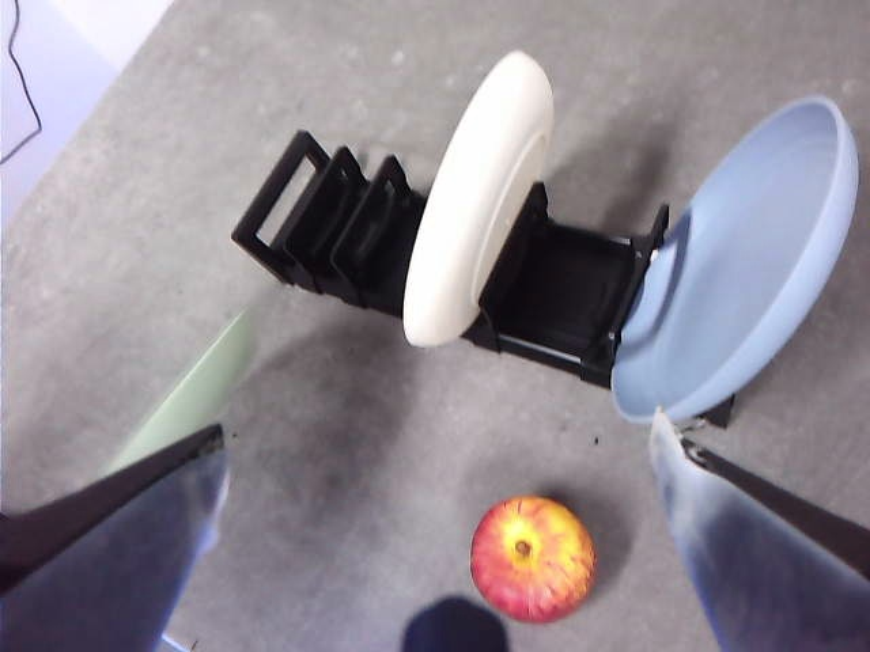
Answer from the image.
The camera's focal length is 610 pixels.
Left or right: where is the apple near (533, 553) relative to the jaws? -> right
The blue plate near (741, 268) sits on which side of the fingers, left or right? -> right
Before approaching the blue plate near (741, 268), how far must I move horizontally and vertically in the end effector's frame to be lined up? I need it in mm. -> right by 173, down by 27
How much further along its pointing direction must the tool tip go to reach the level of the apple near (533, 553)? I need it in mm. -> 161
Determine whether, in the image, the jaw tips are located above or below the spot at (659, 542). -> above
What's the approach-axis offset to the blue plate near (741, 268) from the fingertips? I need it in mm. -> 231
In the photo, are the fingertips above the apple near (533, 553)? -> yes
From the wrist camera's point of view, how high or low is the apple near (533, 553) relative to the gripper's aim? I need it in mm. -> down by 174
